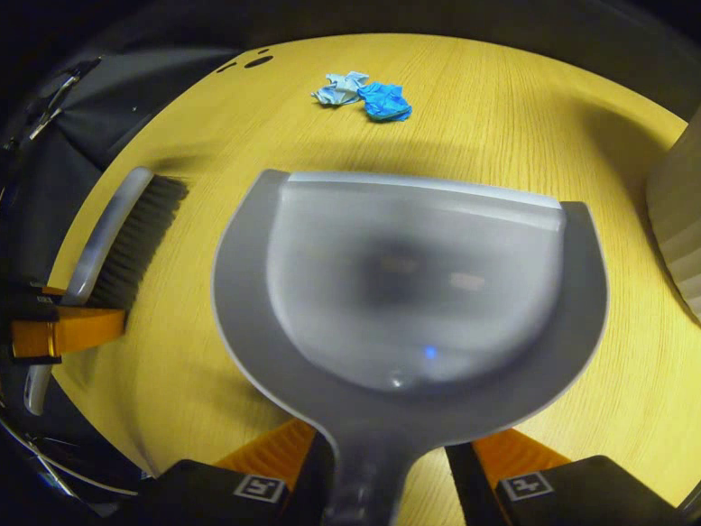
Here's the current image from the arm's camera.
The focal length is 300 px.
distance from camera to the dustpan at <406, 289> (m): 0.15
farther from lens, the spot at pixel <415, 108> or the spot at pixel <270, 325>: spot at pixel <415, 108>
depth of the spot at pixel <515, 335> (m): 0.13
camera-to-spot at pixel <285, 447> distance (m): 0.09
the spot at pixel <334, 333> depth value (m): 0.15
